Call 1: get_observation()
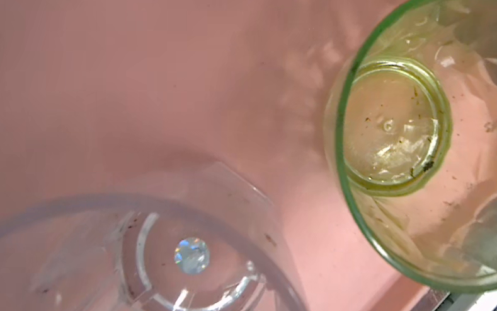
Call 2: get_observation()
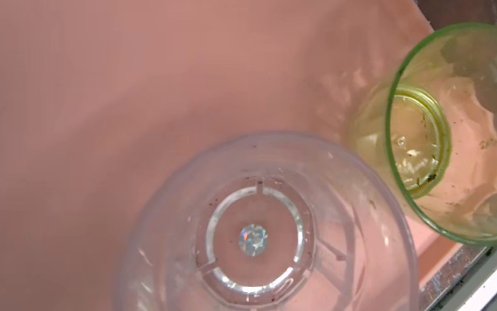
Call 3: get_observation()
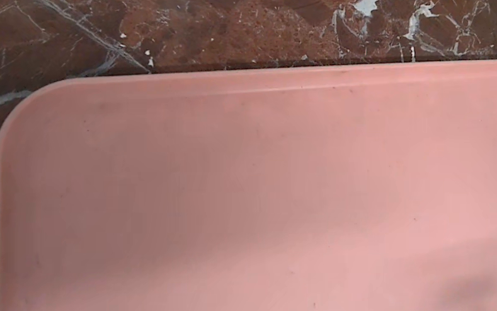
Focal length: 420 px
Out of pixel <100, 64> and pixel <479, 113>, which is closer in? Pixel <100, 64>.
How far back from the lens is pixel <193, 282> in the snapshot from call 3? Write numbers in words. Twenty-three centimetres.
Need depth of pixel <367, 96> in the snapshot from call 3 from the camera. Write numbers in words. Twenty-seven centimetres.
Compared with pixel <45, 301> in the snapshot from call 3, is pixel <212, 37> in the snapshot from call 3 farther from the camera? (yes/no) Yes.
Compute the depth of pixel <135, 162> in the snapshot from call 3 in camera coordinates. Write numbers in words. Twenty-four centimetres.
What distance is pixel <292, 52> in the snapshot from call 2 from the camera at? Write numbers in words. Twenty-one centimetres.
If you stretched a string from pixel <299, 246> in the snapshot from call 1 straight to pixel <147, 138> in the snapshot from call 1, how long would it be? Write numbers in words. Seven centimetres.
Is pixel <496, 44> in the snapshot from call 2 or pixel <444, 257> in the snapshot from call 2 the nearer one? Pixel <496, 44> in the snapshot from call 2.
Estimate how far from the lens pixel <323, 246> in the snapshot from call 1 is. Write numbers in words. Eighteen centimetres.
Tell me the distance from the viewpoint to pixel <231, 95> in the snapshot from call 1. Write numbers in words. Eighteen centimetres.
